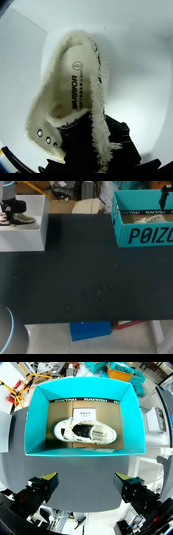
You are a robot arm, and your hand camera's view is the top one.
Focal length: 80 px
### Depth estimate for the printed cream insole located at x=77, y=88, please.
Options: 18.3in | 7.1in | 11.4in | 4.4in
4.4in

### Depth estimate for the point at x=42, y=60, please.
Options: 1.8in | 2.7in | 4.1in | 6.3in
6.3in

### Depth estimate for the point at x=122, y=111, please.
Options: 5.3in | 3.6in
5.3in

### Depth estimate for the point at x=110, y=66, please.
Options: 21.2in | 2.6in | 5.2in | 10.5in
5.2in

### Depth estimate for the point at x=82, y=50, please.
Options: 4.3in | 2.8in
4.3in

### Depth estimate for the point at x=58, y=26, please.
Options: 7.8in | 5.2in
5.2in

